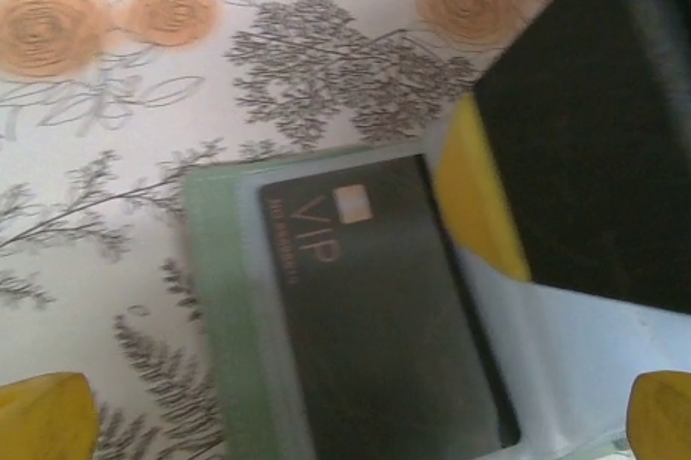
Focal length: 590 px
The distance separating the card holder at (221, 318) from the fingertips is 80 millimetres.
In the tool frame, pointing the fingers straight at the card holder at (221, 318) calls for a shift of 44 millimetres to the left and 32 millimetres down.
